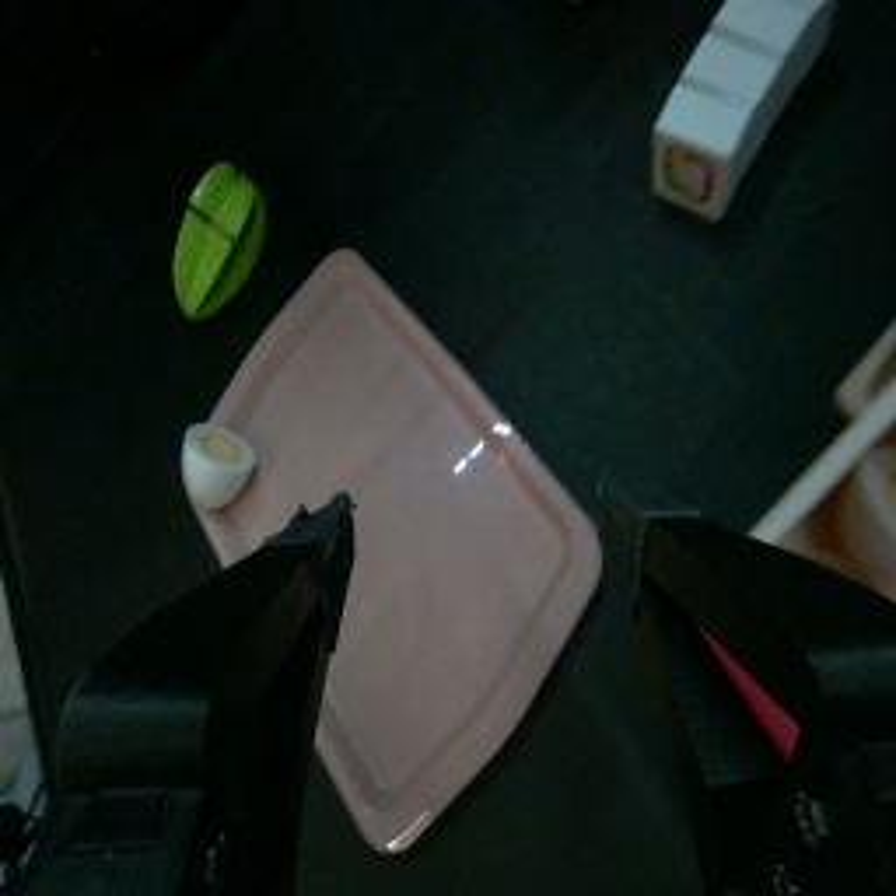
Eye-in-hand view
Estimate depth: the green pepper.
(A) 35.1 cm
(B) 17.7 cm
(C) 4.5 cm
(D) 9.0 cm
(A) 35.1 cm
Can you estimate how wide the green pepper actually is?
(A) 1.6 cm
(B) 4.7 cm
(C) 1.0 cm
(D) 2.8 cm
(B) 4.7 cm
